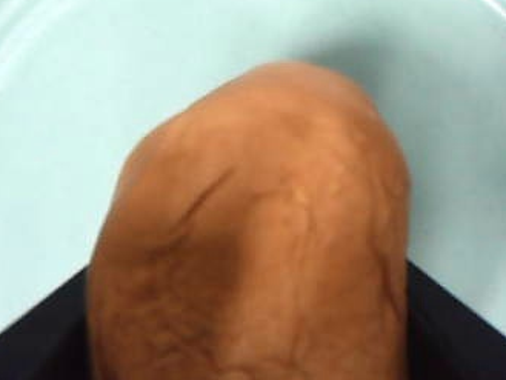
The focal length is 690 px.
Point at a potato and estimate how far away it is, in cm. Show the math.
Pixel: (246, 277)
Edge pixels: (89, 272), (405, 272)
Size in pixels = 405 - 89 = 316 px
Real size ~ 4.5 cm
Depth = focal length * real size / size in pixels = 690 * 4.5 / 316 = 9.8 cm
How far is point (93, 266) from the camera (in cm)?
9.9
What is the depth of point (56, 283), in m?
0.161
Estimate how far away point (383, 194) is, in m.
0.100
